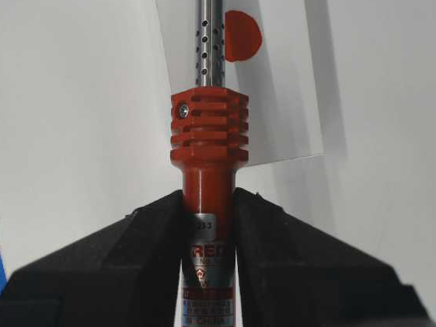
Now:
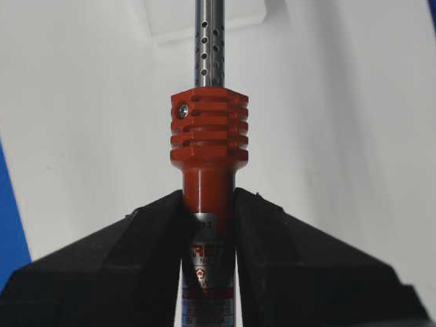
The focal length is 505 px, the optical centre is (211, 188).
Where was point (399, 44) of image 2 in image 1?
out of view
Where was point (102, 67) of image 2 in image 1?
[124, 194]
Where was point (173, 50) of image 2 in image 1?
hidden
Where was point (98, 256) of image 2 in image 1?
on the gripper
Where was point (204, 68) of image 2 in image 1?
moved
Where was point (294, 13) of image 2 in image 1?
[351, 141]
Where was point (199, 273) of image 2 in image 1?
moved
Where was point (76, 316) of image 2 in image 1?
on the gripper
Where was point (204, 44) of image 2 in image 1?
moved
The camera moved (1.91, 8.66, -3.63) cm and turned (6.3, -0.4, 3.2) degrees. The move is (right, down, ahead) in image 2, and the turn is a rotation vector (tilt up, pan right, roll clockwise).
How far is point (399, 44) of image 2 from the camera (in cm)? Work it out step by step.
Same point in image 1: out of view, so can't triangulate
Estimated depth ≈ 25.0 cm
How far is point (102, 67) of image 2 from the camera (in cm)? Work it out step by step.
Same point in image 1: (124, 194)
Lens distortion: small
Without the rotation = (124, 194) rotated by (-6.3, 0.4, -3.2) degrees = (129, 255)
Shift in y = 255 - 67 = 188 px
Pixels from centre = 255 - 188 = 67 px
Depth = (focal length · move down - pixels from centre · move ahead) / shift = (505 · 8.66 - 67 · (-3.63)) / 188 = (4373.3 - (-243.21)) / 188 = 4616.51 / 188 = 24.6 cm
